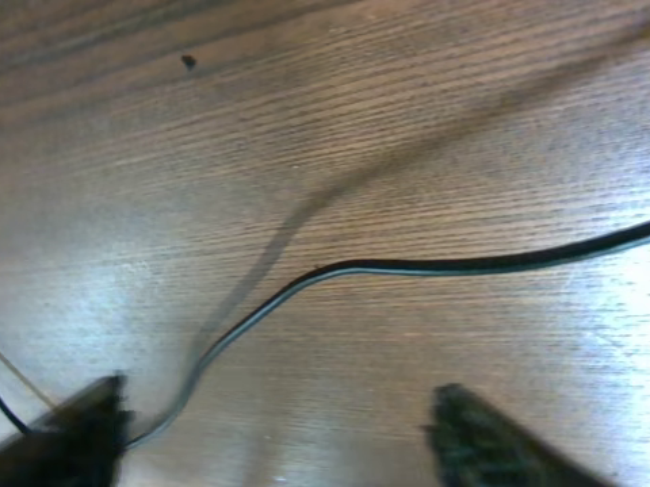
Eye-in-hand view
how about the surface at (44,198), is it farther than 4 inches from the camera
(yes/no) yes
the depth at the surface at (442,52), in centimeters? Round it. 13 centimeters
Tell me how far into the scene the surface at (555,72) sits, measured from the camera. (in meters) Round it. 0.12 meters
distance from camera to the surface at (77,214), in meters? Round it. 0.19 meters
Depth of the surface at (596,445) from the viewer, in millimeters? 183 millimeters
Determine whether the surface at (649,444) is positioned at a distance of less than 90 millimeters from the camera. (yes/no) no
